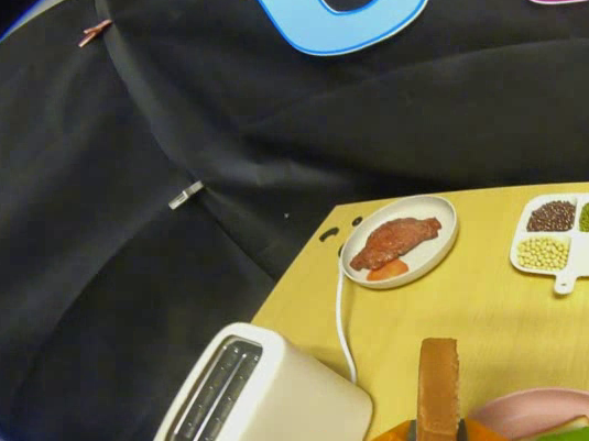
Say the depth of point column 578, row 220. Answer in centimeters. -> 35.8 cm
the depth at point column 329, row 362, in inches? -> 17.4 in
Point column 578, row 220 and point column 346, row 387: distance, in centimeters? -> 37.4 cm
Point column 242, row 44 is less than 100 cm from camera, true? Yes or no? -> yes
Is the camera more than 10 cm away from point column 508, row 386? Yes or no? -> yes
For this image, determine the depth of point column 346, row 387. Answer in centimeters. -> 30.7 cm
